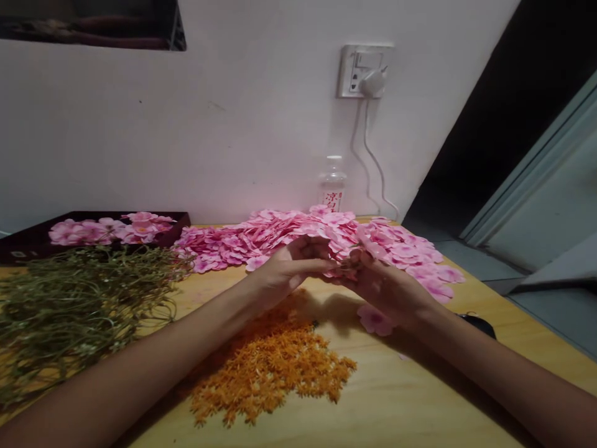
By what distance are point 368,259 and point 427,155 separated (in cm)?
44.0

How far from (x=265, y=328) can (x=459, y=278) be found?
337 mm

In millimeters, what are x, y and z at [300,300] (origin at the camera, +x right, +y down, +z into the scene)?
(3, 155, 297)

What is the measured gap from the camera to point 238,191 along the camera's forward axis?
0.501m

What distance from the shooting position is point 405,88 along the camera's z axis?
1.234 feet

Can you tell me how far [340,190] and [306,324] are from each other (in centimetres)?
35.5

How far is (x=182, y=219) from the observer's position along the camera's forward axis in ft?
1.545

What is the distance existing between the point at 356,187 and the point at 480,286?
0.360 m

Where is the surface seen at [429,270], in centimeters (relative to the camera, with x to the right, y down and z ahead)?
(22.9, 10.8, 34.8)

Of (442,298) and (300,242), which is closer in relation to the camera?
(300,242)

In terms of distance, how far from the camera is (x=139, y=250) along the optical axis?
13.03 inches

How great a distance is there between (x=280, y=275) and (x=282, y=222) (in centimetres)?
21.7

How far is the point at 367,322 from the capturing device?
0.877ft

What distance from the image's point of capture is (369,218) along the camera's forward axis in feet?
1.876

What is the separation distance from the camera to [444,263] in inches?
15.06

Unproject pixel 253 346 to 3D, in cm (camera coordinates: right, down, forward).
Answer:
(-5.3, 18.7, 22.2)

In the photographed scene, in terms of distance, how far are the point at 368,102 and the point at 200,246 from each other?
48.6cm

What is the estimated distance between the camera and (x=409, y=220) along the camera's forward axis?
1.570 m

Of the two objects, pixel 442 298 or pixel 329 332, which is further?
pixel 442 298

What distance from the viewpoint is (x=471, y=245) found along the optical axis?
4.635 ft
